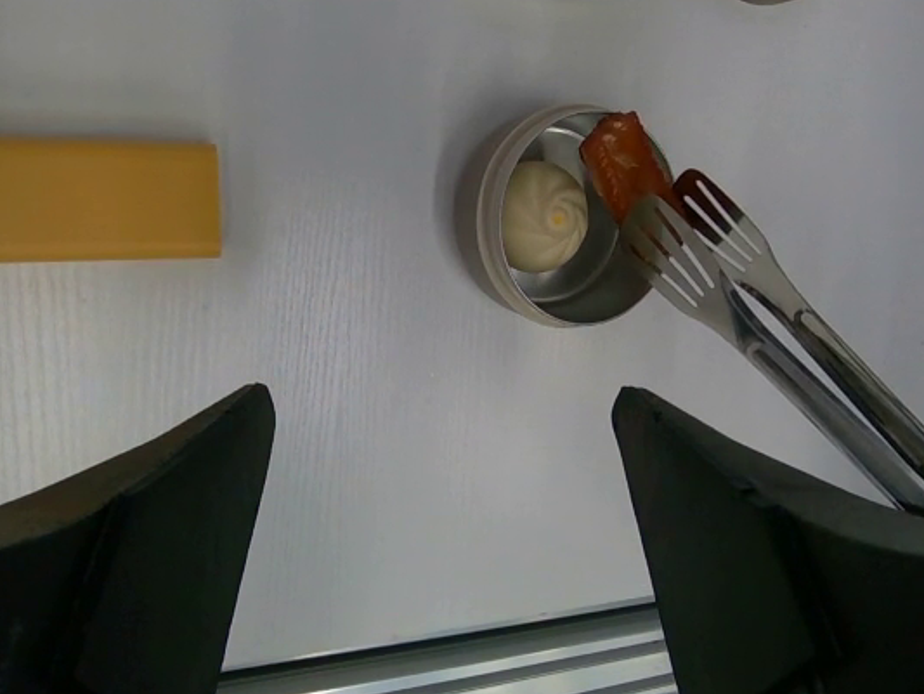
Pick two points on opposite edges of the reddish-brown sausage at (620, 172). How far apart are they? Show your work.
True span ≈ 3.5 cm
Edge pixels: (595, 186), (659, 151)
Span in pixels = √((659 - 595)² + (186 - 151)²) = 73 px
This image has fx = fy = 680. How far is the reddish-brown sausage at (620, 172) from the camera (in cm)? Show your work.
Distance = focal length × true span / span in pixels = 680 × 3.5 / 73 = 32.6 cm
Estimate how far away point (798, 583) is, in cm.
7.3
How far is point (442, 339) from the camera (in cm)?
38.2
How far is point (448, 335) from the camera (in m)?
0.382
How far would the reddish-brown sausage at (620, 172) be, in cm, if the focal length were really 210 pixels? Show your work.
Distance = focal length × true span / span in pixels = 210 × 3.5 / 73 = 10.1 cm
